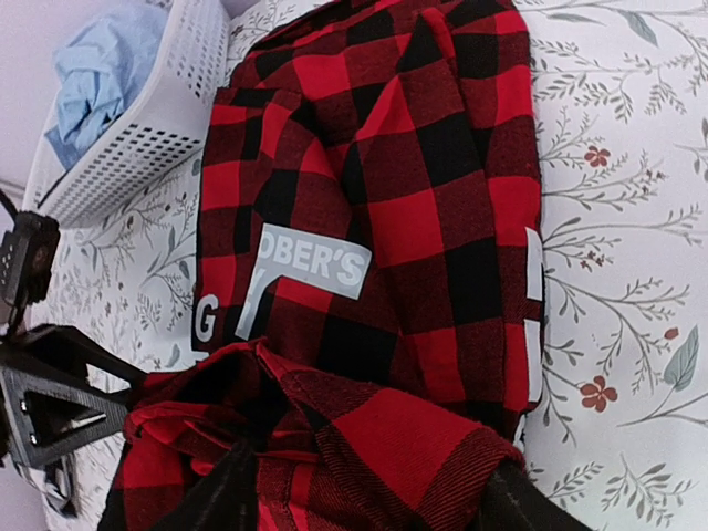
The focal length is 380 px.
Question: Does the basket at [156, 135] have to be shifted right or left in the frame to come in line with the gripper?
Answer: right

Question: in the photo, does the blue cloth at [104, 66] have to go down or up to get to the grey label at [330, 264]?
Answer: down

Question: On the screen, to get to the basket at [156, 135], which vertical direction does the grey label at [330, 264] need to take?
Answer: up

